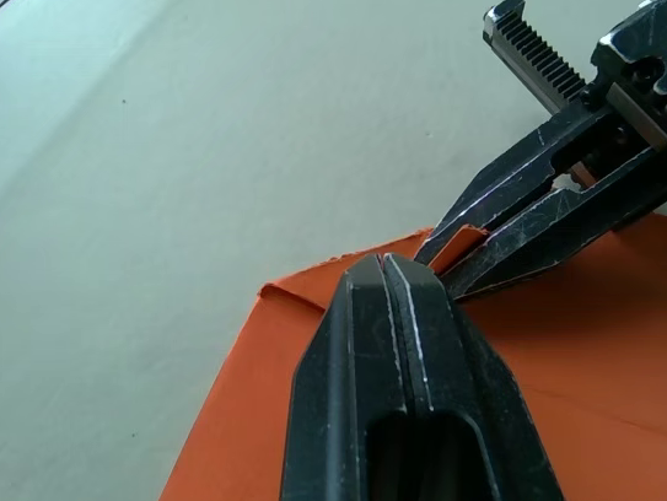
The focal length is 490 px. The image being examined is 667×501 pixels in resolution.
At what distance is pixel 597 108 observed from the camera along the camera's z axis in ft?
0.371

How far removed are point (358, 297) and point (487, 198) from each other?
59mm

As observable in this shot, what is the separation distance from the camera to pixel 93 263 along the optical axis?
5.27 inches

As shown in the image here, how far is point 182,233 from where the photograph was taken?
0.138m

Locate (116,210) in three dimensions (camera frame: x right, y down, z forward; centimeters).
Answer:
(-6.4, -1.2, 14.4)

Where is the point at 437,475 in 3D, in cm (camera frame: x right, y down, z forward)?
(1.3, 2.8, 6.0)

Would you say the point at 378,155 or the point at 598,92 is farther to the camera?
the point at 378,155

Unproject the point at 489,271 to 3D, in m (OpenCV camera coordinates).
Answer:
(0.036, 0.005, 0.112)

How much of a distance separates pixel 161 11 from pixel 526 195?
0.541 ft

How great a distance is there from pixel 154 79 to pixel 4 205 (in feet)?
0.216

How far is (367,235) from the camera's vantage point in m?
0.137

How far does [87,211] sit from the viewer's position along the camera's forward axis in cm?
14.4

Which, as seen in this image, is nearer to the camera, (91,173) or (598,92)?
(598,92)

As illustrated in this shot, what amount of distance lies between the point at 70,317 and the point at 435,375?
0.103 metres

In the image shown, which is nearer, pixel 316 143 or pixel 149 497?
pixel 149 497

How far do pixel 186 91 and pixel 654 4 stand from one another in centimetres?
14.0

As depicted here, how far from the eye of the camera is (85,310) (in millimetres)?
127

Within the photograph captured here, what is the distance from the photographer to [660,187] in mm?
105

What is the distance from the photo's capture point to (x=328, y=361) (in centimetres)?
6.6

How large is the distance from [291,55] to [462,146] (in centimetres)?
7.3

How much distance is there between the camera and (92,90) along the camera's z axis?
171mm
